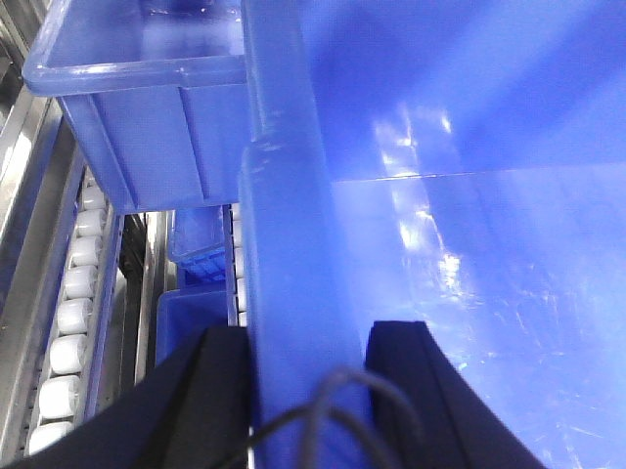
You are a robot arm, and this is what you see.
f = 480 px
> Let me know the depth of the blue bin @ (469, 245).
32.2 cm.
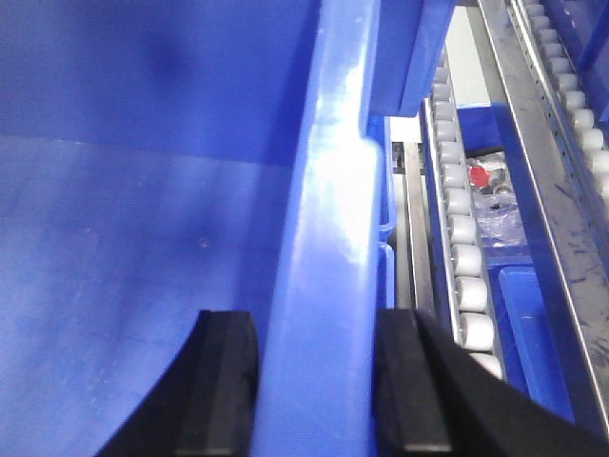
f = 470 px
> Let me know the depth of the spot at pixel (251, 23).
21.9 cm.
